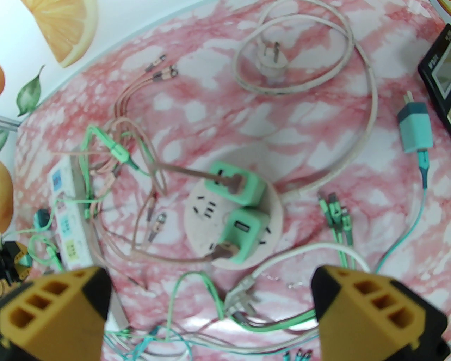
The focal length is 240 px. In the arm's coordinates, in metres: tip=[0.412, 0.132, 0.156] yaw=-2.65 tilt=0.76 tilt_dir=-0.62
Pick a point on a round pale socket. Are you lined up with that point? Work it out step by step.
Round pale socket: at (201, 225)
Going straight down, the gripper lands at: (267, 248)
Error right in the image ≈ -0.066 m
Error up in the image ≈ 0.022 m
Image right, in the arm's axes = (cos(yaw), sin(yaw)) = (cos(-2.65), sin(-2.65)) = (-0.882, -0.472)
Image up, in the arm's axes = (-sin(yaw), cos(yaw)) = (0.472, -0.882)
Move = error right × image right + error up × image up = -0.066 × (-0.882, -0.472) + 0.022 × (0.472, -0.882) = (0.069, 0.012) m
Goal = tip + move = (0.412, 0.132) + (0.069, 0.012) = (0.481, 0.144) m
Distance to move = √(0.069² + 0.012²) = 0.070 m
Lined up (within 0.02 m)? 0.070 ≥ 0.02, so no
